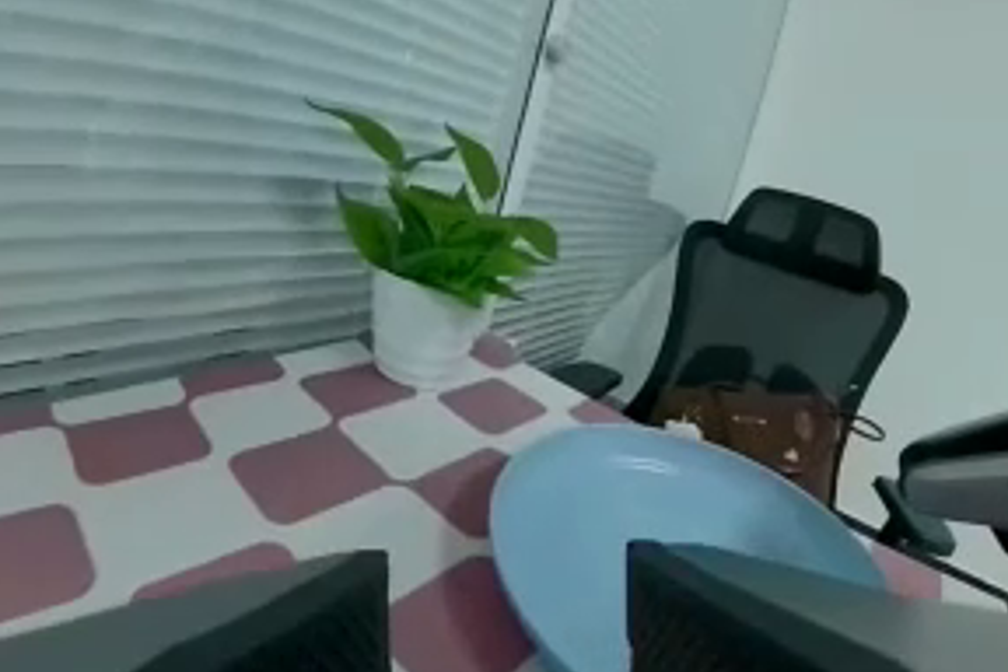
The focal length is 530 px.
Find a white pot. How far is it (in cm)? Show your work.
Position in the image: (425, 334)
Opposite edges: (372, 321), (468, 353)
Size in pixels = sqrt((468 - 372)**2 + (353 - 321)**2) = 101 px
Real size ~ 8.4 cm
Depth = focal length * real size / size in pixels = 530 * 8.4 / 101 = 44.1 cm
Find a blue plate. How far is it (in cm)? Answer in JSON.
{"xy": [579, 495], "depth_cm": 33.6}
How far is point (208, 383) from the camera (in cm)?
36.4
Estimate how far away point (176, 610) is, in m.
0.063
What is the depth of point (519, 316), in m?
0.786
